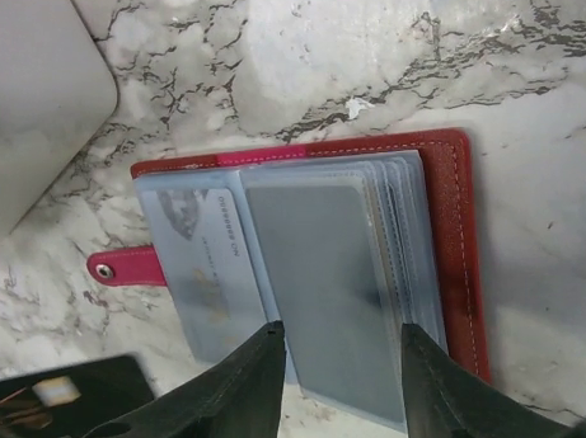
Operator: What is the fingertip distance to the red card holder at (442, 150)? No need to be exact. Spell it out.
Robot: sixty-one millimetres
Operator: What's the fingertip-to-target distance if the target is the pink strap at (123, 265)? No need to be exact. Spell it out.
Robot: one hundred sixty-one millimetres
